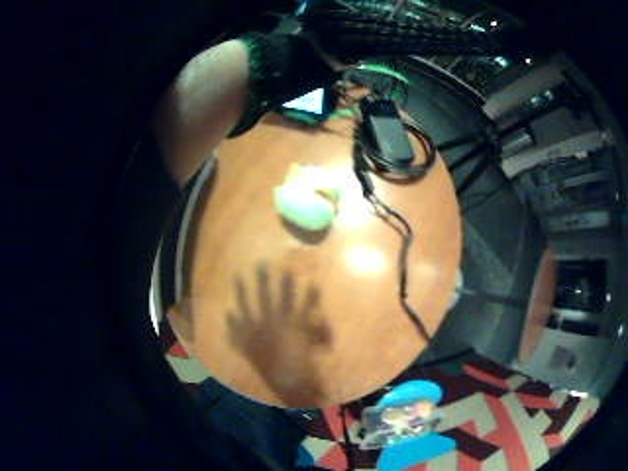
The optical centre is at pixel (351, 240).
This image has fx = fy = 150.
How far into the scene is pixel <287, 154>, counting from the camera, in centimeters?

Roughly 21.5 centimeters

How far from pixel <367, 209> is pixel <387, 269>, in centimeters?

Roughly 10.2 centimeters

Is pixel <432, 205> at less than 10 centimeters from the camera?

No

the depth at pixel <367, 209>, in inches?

Roughly 9.2 inches

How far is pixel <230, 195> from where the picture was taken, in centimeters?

Roughly 19.2 centimeters

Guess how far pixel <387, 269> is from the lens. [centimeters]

Roughly 23.1 centimeters

